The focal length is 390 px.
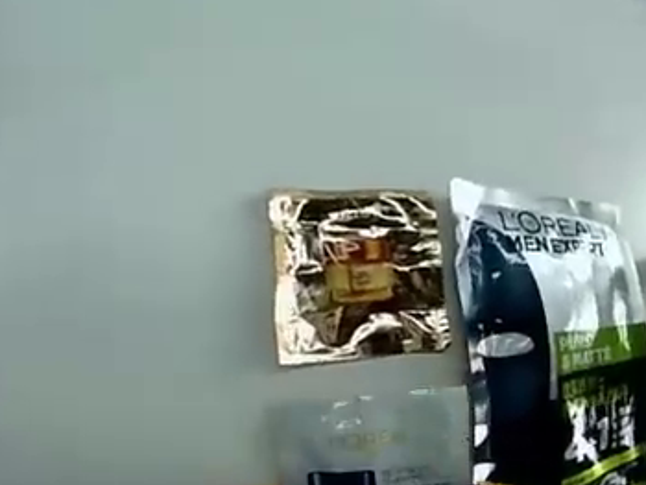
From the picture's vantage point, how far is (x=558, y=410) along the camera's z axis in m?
0.13

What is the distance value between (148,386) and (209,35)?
0.16 meters

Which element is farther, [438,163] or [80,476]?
[438,163]

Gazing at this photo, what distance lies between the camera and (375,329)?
0.13m

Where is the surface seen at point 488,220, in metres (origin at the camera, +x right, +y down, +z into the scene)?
(0.067, -0.011, 0.149)

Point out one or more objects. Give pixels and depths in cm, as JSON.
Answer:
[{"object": "blue label", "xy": [375, 473], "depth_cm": 11.6}, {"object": "white round table", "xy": [95, 238], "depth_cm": 13.2}]

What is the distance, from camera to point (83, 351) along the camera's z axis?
11.9 centimetres

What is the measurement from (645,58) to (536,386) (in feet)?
1.13

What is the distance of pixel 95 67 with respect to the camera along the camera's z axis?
159mm

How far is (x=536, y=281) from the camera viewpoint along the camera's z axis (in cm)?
14.3

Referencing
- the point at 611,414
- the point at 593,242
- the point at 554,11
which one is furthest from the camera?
the point at 554,11

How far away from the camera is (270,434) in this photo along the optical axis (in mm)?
117

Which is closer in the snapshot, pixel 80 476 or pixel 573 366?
pixel 80 476

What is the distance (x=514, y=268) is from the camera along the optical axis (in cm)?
14.3

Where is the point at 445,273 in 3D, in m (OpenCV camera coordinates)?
(0.046, 0.011, 0.141)

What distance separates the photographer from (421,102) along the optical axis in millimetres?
168

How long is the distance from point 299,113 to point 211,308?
0.284 feet

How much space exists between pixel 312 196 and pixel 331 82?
0.06 metres
